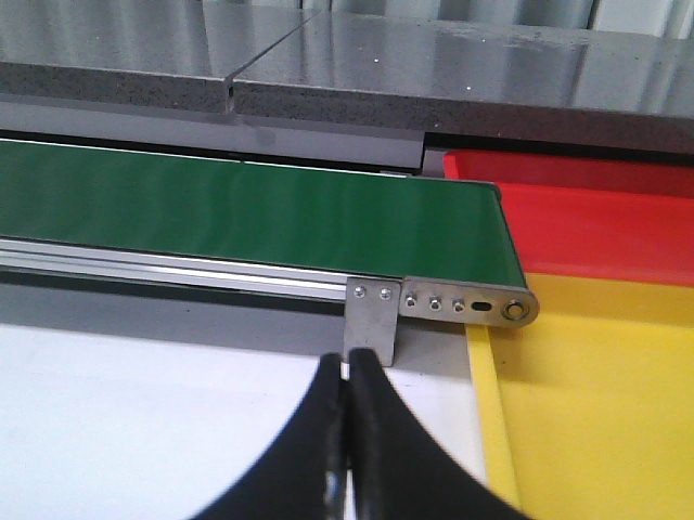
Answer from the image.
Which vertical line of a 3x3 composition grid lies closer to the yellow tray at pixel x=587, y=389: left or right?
Right.

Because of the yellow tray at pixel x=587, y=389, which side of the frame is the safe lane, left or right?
Left.

